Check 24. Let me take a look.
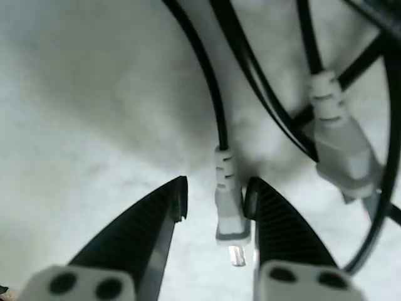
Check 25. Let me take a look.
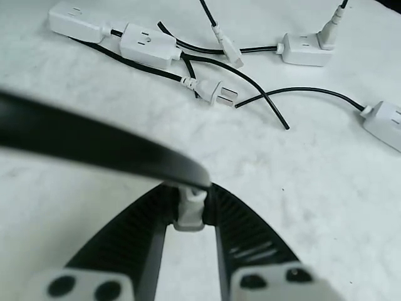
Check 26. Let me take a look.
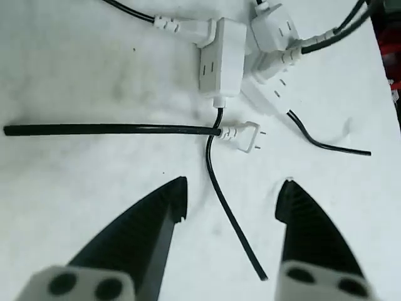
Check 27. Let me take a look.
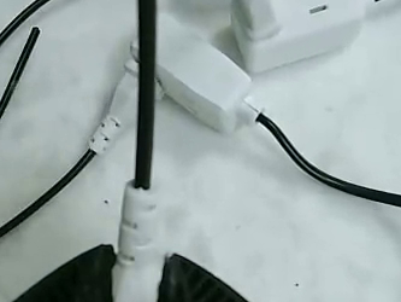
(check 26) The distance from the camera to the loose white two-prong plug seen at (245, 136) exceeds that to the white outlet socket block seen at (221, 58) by 3.9 centimetres.
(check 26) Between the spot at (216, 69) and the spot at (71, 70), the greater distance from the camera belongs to the spot at (216, 69).
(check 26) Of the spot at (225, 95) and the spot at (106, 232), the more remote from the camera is the spot at (225, 95).
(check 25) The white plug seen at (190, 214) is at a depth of 12.1 centimetres.
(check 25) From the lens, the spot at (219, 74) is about 28.9 centimetres away.
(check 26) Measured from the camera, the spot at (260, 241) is 24.9 centimetres away.
